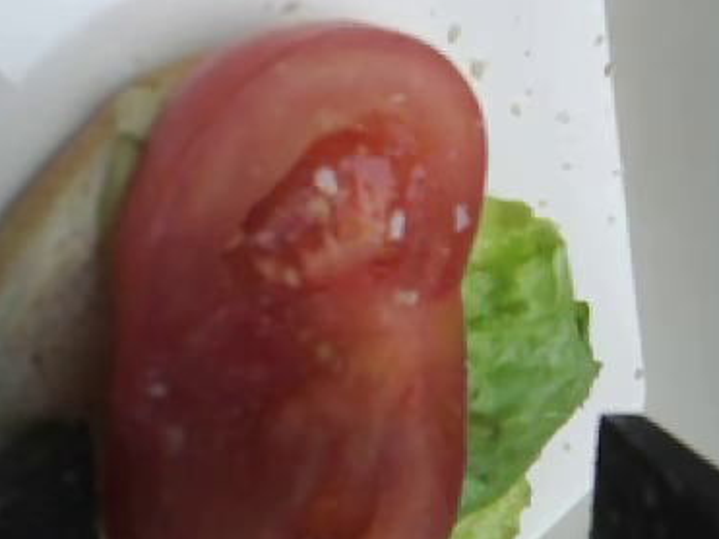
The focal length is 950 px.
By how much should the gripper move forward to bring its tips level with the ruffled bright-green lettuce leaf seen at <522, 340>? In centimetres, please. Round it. 5
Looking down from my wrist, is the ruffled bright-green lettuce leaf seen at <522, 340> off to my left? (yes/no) No.
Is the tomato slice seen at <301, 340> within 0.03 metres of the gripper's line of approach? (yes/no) Yes.
